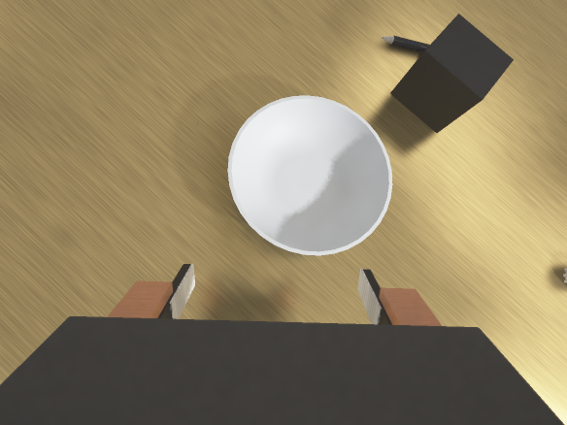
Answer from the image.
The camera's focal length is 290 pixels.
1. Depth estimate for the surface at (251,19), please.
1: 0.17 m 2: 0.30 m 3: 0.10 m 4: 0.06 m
2
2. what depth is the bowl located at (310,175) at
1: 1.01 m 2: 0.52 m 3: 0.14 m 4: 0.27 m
4
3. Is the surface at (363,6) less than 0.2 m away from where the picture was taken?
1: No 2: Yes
1
